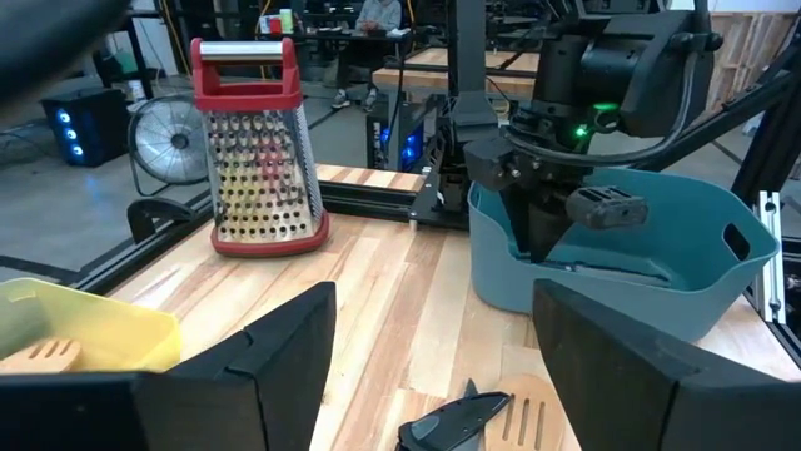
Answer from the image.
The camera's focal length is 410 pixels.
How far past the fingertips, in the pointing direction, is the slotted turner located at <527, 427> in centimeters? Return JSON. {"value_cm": 15.9}
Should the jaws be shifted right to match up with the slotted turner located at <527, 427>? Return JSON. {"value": true}
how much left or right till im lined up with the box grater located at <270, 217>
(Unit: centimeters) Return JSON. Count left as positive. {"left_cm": 17.9}
